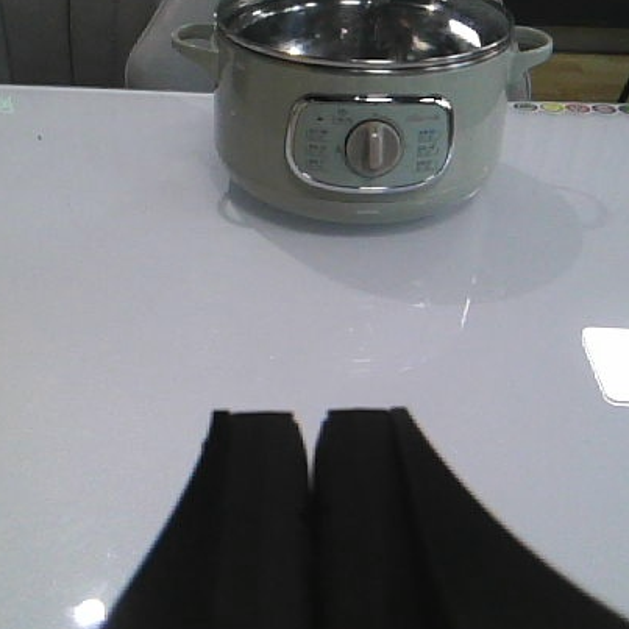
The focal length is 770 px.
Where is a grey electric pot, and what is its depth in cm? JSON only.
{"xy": [364, 75], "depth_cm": 53.0}
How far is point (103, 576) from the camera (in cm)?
35.9
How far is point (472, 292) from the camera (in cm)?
55.0
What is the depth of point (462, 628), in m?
0.070
